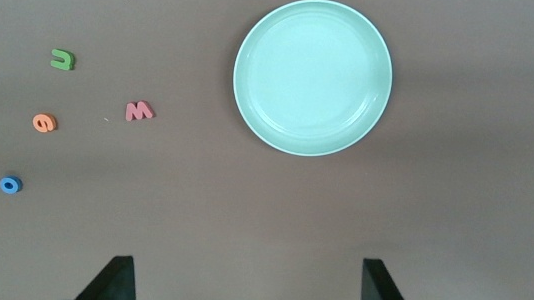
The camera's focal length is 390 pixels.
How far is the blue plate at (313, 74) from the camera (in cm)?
48.7
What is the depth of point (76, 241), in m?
0.58
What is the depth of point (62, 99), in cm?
51.0
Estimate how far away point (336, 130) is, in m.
0.52
